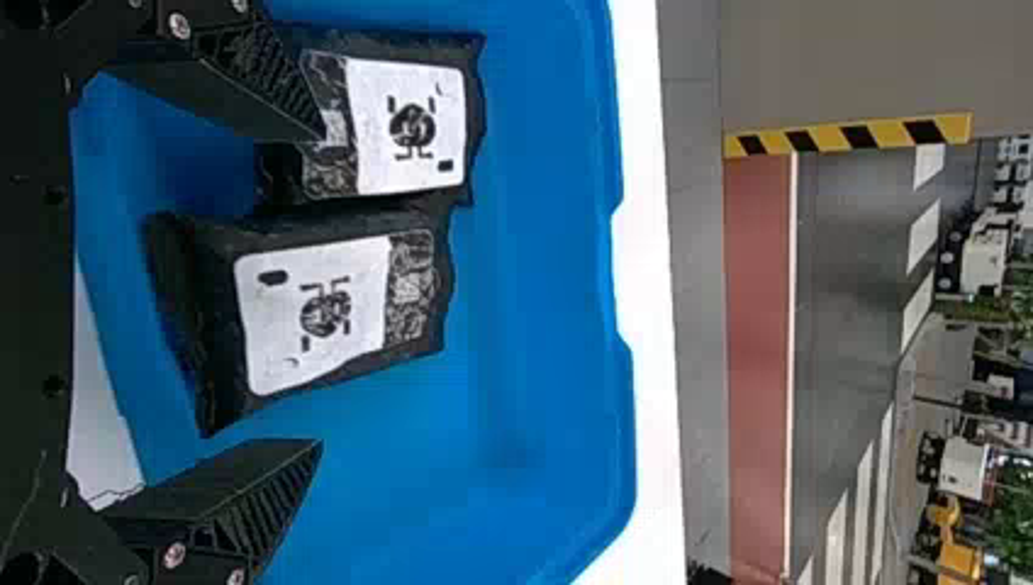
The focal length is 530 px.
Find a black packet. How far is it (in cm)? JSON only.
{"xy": [303, 291], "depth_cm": 20.5}
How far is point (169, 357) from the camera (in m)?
0.206
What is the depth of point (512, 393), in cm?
34.8
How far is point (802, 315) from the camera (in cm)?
321.8
